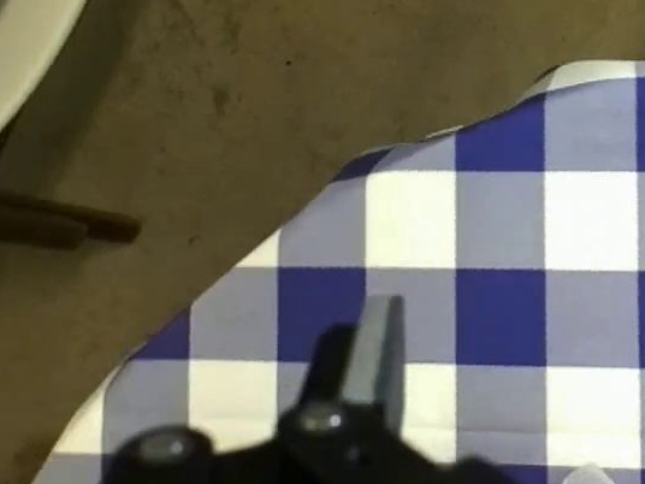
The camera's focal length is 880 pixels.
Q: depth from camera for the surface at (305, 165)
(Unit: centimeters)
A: 122.2 cm.
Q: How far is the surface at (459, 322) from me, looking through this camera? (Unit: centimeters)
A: 39.8 cm.
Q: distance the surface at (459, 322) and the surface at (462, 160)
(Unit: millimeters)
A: 74 mm.
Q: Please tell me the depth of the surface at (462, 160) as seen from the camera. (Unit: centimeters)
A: 39.9 cm.
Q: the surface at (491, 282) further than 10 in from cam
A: Yes.
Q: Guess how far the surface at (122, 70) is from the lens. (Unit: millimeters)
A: 1291 mm.
